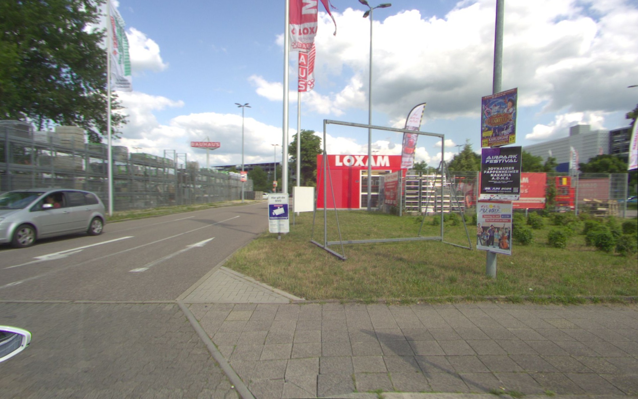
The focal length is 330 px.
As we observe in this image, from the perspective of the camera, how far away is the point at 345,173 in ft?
71.4

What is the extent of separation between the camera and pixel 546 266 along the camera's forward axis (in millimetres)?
6337

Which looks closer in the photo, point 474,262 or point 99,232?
point 474,262

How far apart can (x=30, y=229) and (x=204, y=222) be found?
7.06 metres

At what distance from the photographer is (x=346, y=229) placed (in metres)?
11.9

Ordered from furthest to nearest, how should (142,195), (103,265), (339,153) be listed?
(142,195)
(339,153)
(103,265)

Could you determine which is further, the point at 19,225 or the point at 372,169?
the point at 372,169

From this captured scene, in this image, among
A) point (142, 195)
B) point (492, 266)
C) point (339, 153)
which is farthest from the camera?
point (142, 195)

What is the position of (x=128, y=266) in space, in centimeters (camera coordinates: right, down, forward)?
(-378, 115, 646)

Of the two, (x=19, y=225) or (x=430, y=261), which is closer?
(x=430, y=261)

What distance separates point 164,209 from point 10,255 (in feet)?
58.9

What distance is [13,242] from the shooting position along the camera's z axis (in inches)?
365

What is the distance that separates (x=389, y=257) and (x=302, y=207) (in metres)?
6.92

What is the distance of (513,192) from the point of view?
208 inches

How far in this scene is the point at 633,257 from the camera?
23.2ft

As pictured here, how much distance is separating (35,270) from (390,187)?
51.5ft

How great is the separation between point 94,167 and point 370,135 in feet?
56.4

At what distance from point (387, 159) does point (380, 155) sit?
500 millimetres

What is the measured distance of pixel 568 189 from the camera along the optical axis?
18263 mm

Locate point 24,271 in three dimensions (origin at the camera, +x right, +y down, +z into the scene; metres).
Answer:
(-5.30, 1.13, 5.86)

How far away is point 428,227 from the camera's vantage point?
13.5m

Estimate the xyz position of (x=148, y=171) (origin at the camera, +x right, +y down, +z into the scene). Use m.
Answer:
(-14.55, -2.76, 27.67)

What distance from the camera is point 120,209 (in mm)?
22894
